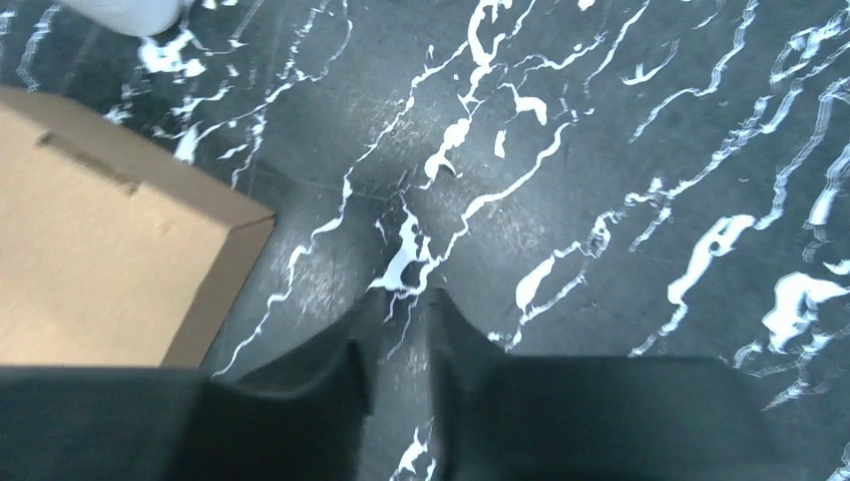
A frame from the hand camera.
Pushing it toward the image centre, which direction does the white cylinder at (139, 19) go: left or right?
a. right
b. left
a. right
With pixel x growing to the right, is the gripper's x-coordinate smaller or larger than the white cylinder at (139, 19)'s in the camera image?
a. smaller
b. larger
b. larger
